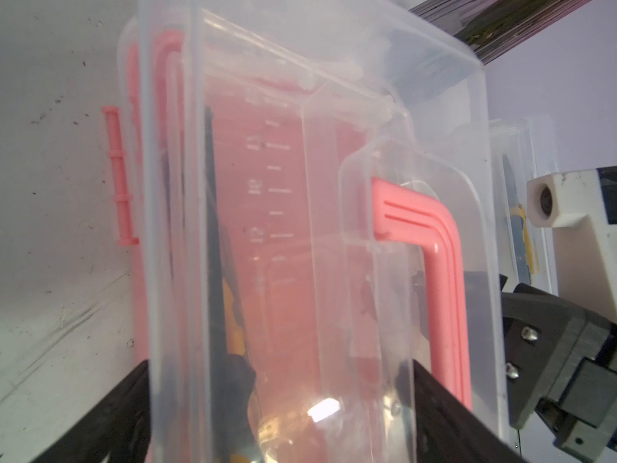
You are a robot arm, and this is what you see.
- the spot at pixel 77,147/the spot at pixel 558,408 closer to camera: spot at pixel 77,147
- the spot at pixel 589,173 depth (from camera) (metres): 0.189
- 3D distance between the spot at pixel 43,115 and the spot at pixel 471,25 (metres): 0.391
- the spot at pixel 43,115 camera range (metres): 0.121
